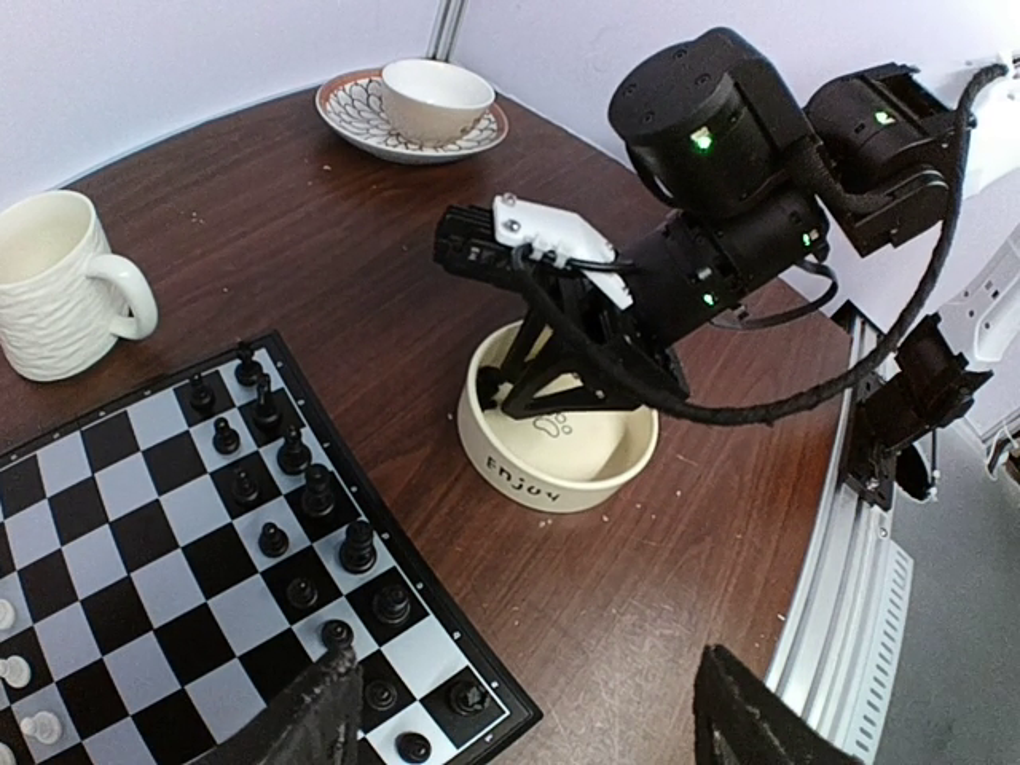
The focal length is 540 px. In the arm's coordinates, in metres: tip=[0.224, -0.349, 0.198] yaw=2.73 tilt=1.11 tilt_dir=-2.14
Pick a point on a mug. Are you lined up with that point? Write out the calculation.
Mug: pixel (72, 295)
Going straight down, the gripper lands at: (424, 720)
Gap right in the image ≈ -0.243 m
Gap up in the image ≈ 0.172 m
Image right, in the arm's axes = (cos(yaw), sin(yaw)) = (cos(2.73), sin(2.73)) = (-0.916, 0.400)
Image up, in the arm's axes = (-sin(yaw), cos(yaw)) = (-0.400, -0.916)
Move = gap right · image right + gap up · image up = -0.243 · (-0.916, 0.400) + 0.172 · (-0.400, -0.916) = (0.154, -0.255) m
New position = tip + move = (0.224, -0.349) + (0.154, -0.255) = (0.378, -0.604) m
Length of the move = √(0.154² + (-0.255)²) = 0.298 m
Lined up (within 0.02 m)? 0.298 ≥ 0.02, so no
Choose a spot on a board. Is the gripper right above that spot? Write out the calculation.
Board: pixel (156, 630)
Going straight down, the gripper lands at: (424, 720)
Gap right in the image ≈ -0.136 m
Gap up in the image ≈ 0.019 m
Image right, in the arm's axes = (cos(yaw), sin(yaw)) = (cos(2.73), sin(2.73)) = (-0.916, 0.400)
Image up, in the arm's axes = (-sin(yaw), cos(yaw)) = (-0.400, -0.916)
Move = gap right · image right + gap up · image up = -0.136 · (-0.916, 0.400) + 0.019 · (-0.400, -0.916) = (0.117, -0.072) m
New position = tip + move = (0.224, -0.349) + (0.117, -0.072) = (0.341, -0.421) m
Length of the move = √(0.117² + (-0.072)²) = 0.137 m
Lined up (within 0.02 m)? 0.137 ≥ 0.02, so no
